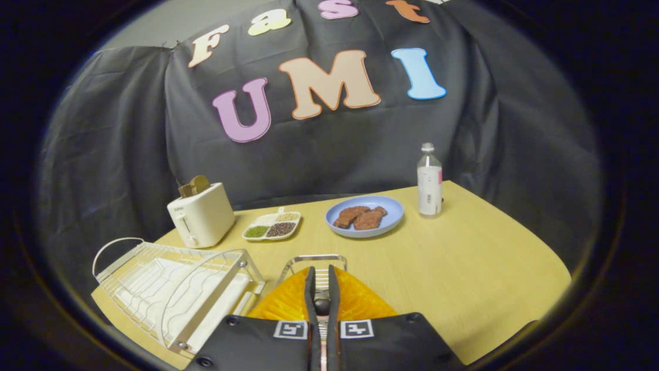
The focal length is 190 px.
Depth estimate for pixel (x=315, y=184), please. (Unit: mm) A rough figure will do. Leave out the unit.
804
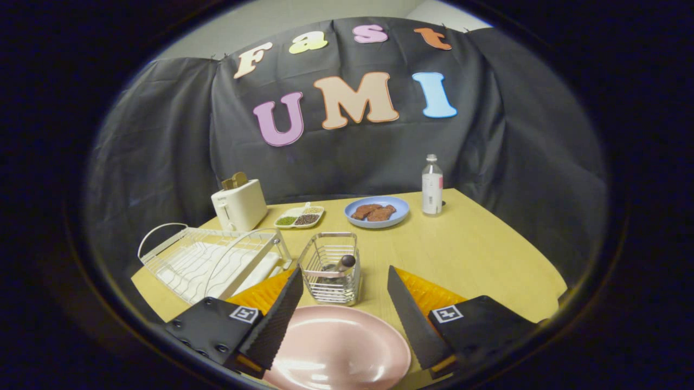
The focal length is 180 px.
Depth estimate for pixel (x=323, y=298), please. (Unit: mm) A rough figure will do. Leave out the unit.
245
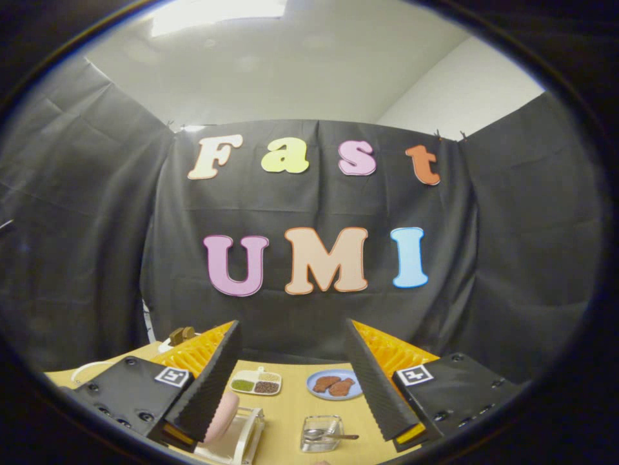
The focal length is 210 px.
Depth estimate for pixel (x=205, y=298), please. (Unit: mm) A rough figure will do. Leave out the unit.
832
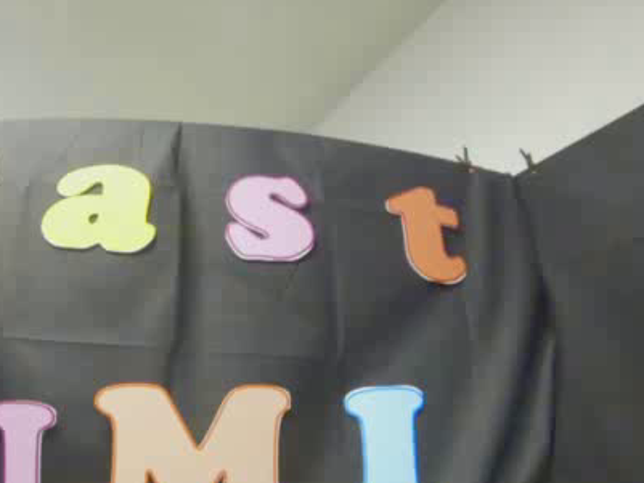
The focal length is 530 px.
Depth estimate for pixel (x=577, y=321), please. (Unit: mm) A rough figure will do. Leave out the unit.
1105
